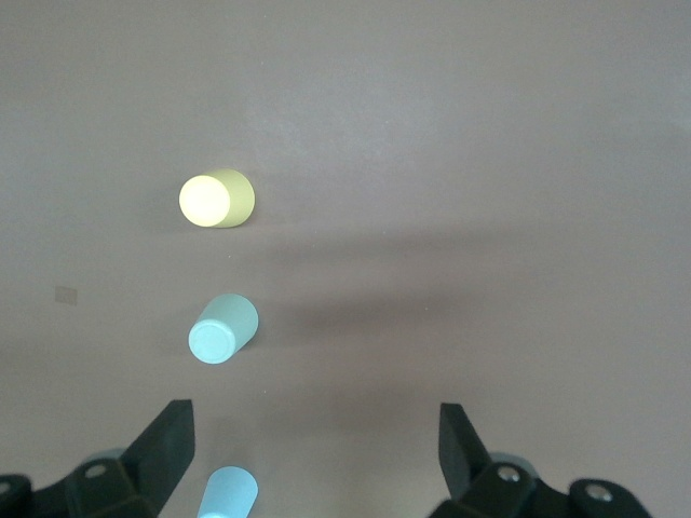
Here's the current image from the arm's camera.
Please report the distance between the lens and the point at column 393, row 416. Tell me briefly.
Answer:
The point at column 393, row 416 sits about 0.595 metres away.
Depth to the point at column 499, row 304, please. Answer in a sentence.
Answer:
The camera is 0.562 metres from the point at column 499, row 304.
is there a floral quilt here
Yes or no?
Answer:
No.
